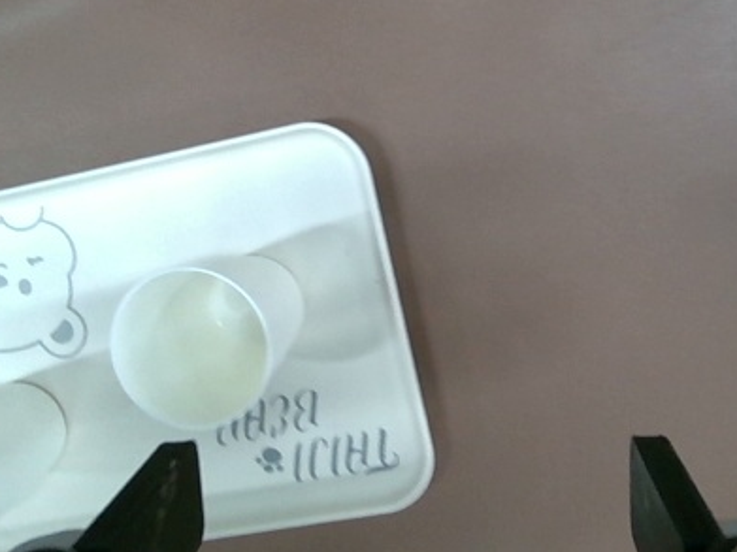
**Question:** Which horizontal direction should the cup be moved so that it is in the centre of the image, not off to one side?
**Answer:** Right.

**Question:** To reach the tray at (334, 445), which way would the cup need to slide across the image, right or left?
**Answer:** Right.

